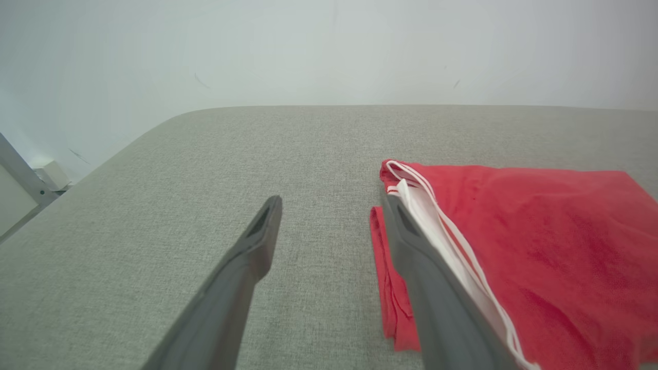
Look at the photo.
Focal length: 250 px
Tell me the distance from the viewpoint to point column 554, row 344.
(A) 0.039 m
(B) 0.119 m
(C) 0.068 m
(D) 0.022 m
Answer: B
Tell me how far into the scene point column 415, row 77 sits, measured from the camera.
(A) 0.389 m
(B) 0.545 m
Answer: B
I want to know how far point column 535, row 227 is from the camera.
(A) 0.094 m
(B) 0.155 m
Answer: B
Measure the straight-line distance from point column 401, row 237 to point column 274, row 163.
(A) 0.103 m
(B) 0.049 m
(C) 0.218 m
(D) 0.458 m
Answer: C
Find the distance between point column 401, row 237 and the camera.
(A) 0.170 m
(B) 0.340 m
(C) 0.085 m
Answer: C
Does the camera see point column 274, row 163 from a shorter distance than point column 364, row 273?
(A) No
(B) Yes
Answer: A
